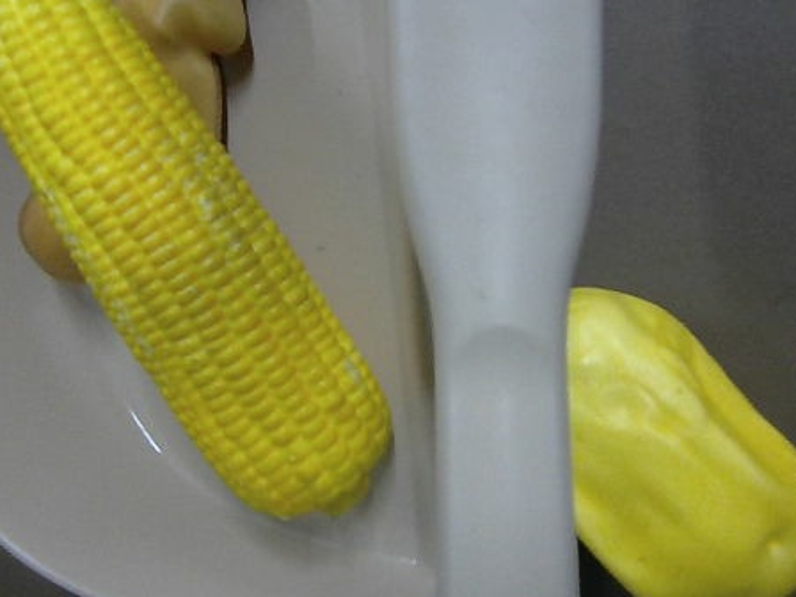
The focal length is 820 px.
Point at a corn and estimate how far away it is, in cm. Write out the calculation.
Position in the image: (194, 274)
Edges: (70, 250), (224, 148)
Span in pixels = √((224 − 70)² + (250 − 148)²) = 185 px
Actual span ≈ 4.9 cm
Depth = focal length × actual span / span in pixels = 820 × 4.9 / 185 = 21.7 cm
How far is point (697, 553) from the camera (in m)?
0.194
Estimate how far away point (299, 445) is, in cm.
23.2
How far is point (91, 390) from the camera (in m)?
0.281
